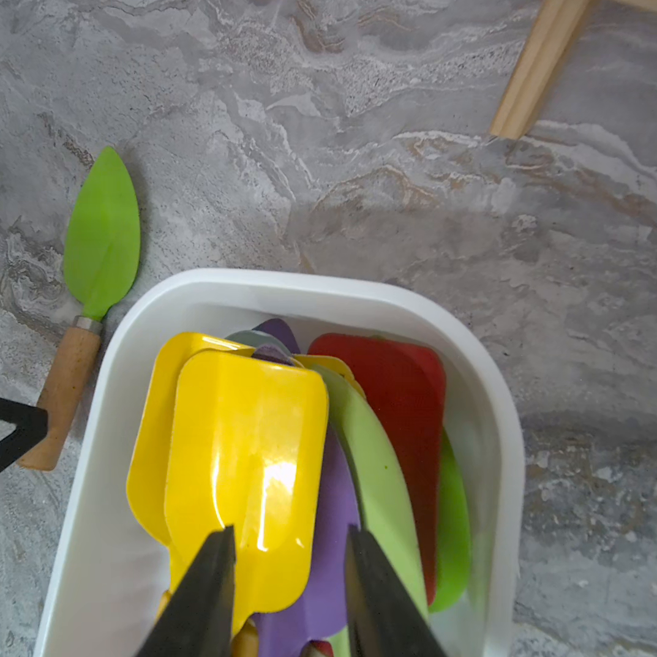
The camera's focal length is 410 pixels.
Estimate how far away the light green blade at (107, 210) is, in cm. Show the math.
True size ≈ 10.5 cm
Edges: (92, 317), (116, 153)
Size in the image = √((116 − 92)² + (317 − 153)²) = 166 px
Depth = focal length × true size ÷ size in the image = 410 × 10.5 ÷ 166 = 25.9 cm
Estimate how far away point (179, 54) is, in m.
0.296
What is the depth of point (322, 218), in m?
0.225
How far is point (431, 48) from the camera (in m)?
0.216
